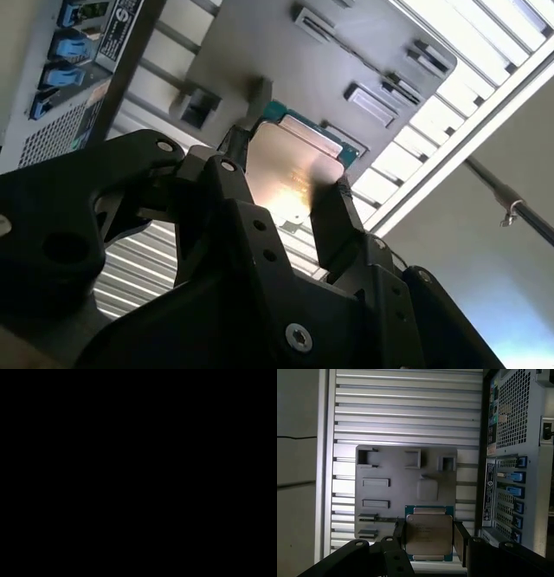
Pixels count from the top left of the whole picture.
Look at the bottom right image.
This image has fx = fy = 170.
**The spot at pixel (289, 451) is how far from the cpu at (429, 535)? (Unit: cm) Roughly is fine. Say it as you would aloud.**
one hundred forty-one centimetres

**Depth to the cpu at (429, 535), please. (Unit: cm) Roughly is fine. Say it as you would aloud.**
sixteen centimetres

**Report the depth value at the spot at pixel (289, 451). (Unit: cm) Roughly is fine. Say it as you would aloud.**
one hundred twenty-one centimetres

**Estimate depth: the spot at pixel (416, 535). (Unit: cm) Roughly is fine. Say it as you would aloud.**
sixteen centimetres

